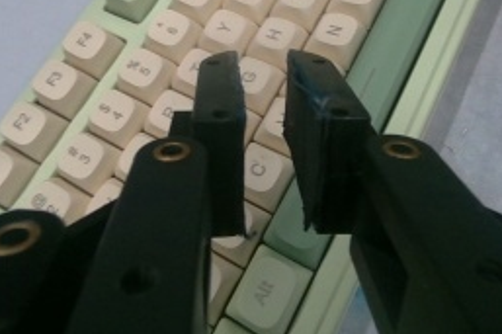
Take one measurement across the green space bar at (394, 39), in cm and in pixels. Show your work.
Physical size ≈ 1.8 cm
Edges: (371, 28), (418, 50)
Apparent size = √((418 - 371)² + (50 - 28)²) = 52 px
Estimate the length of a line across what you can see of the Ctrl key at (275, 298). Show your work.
Physical size ≈ 1.7 cm
Edges: (240, 281), (296, 309)
Apparent size = √((296 - 240)² + (309 - 281)²) = 63 px
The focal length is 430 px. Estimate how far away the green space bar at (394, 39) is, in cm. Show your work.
Distance = focal length × physical size / apparent size = 430 × 1.8 / 52 = 14.9 cm
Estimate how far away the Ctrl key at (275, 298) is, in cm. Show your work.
Distance = focal length × physical size / apparent size = 430 × 1.7 / 63 = 11.6 cm
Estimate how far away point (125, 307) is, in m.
0.05
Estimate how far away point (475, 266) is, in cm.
5.3
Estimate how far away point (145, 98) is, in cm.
15.4
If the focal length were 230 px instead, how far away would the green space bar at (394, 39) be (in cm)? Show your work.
Distance = focal length × physical size / apparent size = 230 × 1.8 / 52 = 8.0 cm
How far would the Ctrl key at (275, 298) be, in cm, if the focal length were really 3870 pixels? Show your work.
Distance = focal length × physical size / apparent size = 3870 × 1.7 / 63 = 104.4 cm
